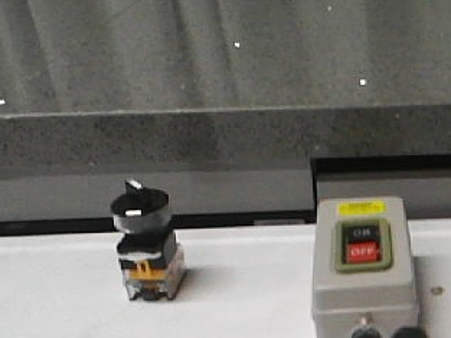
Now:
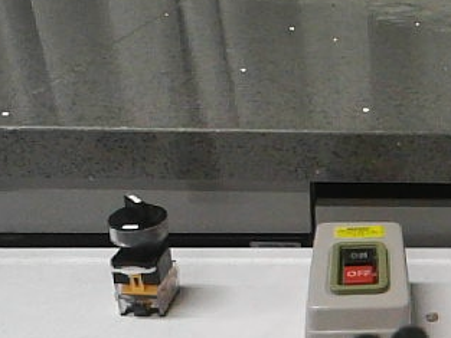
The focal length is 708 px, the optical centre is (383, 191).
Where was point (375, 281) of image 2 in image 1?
[379, 258]
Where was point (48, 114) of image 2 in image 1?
[44, 100]
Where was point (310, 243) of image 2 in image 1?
[313, 220]
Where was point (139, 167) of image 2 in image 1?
[138, 150]
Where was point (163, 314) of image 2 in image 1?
[171, 297]
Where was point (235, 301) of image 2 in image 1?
[242, 281]
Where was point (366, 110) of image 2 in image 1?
[363, 81]
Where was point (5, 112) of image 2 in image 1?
[1, 100]
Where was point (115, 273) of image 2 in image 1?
[122, 260]
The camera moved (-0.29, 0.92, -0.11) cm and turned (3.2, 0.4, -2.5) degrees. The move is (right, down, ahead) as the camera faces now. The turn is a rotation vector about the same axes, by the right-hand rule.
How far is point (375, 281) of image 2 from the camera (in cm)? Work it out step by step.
Match in image 1: (379, 258)
Lens distortion: small
Corrected for the turn = (379, 258) rotated by (-3.2, -0.4, 2.5) degrees = (370, 298)
Disparity in y = 298 − 281 = 17 px
Pixels from centre = 298 − 191 = 107 px
Depth = (focal length × move down − pixels from centre × move ahead) / disparity = (708 × 0.92 − 107 × (-0.11)) / 17 = (651.36 − (-11.77)) / 17 = 663.13 / 17 = 39.0 cm
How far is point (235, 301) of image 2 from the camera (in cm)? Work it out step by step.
Match in image 1: (242, 281)
Lens distortion: small
Corrected for the turn = (242, 281) rotated by (-3.2, -0.4, 2.5) degrees = (231, 315)
Disparity in y = 315 − 301 = 14 px
Pixels from centre = 315 − 191 = 124 px
Depth = (focal length × move down − pixels from centre × move ahead) / disparity = (708 × 0.92 − 124 × (-0.11)) / 14 = (651.36 − (-13.64)) / 14 = 665 / 14 = 47.5 cm
